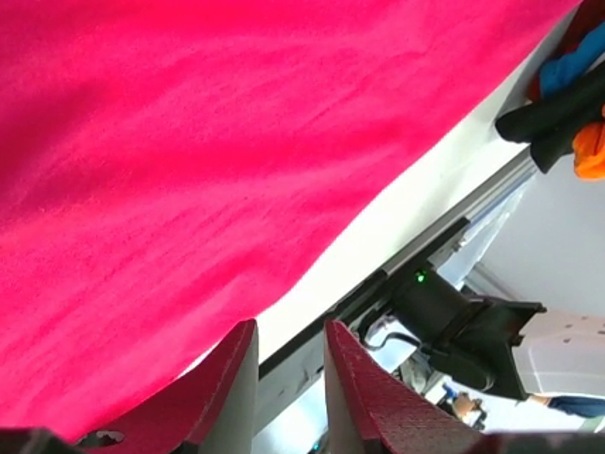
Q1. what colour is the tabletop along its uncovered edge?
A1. white

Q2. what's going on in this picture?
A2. a gripper's fingers are at the edge of a white table with a bright pinkish-red cloth spread on it, with other coloured fabrics and a black and white device off to the right.

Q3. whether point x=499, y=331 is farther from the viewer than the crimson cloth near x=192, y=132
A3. Yes

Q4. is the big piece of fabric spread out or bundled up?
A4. spread out, slightly wrinkled

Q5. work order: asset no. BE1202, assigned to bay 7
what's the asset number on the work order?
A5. BE1202

